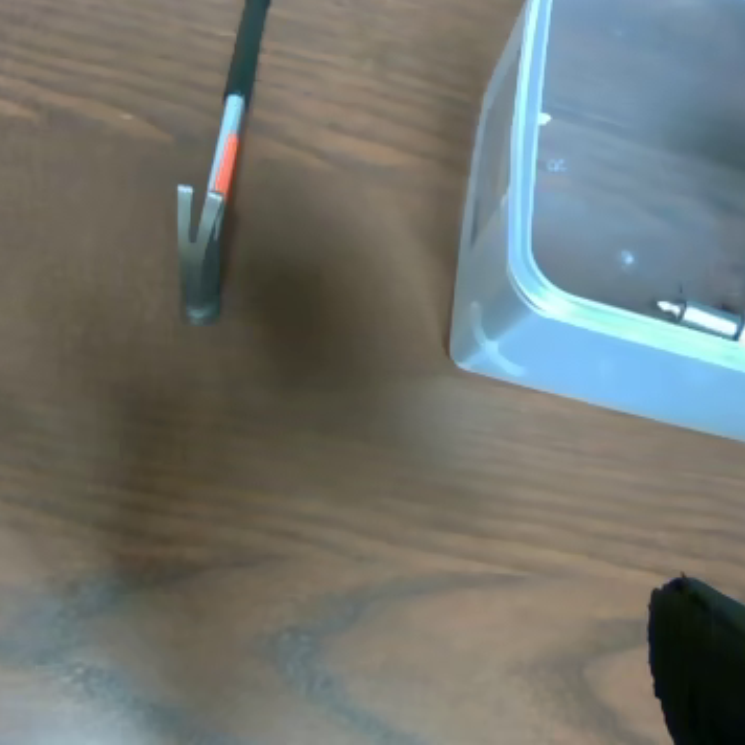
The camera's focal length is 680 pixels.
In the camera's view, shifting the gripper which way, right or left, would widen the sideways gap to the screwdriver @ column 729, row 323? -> left
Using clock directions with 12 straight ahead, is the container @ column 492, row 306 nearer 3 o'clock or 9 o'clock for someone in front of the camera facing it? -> 9 o'clock
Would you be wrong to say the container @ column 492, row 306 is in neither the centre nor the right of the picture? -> yes
